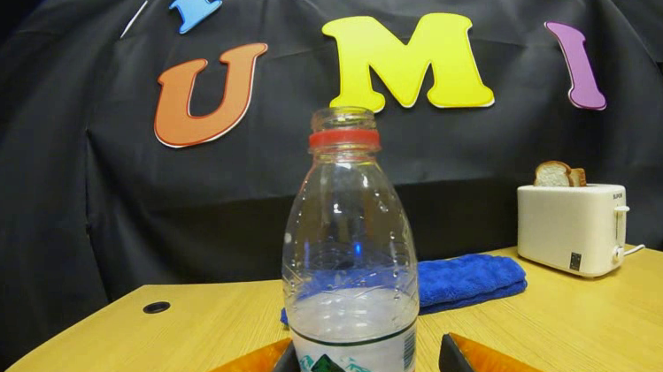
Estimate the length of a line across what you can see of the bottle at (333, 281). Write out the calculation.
Real span: about 5.4 cm
Edges: (284, 284), (417, 277)
Apparent span = sqrt((417 - 284)^2 + (284 - 277)^2) = 133 px
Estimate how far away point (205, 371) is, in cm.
20.5
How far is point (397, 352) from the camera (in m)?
0.106
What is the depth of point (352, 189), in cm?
10.4
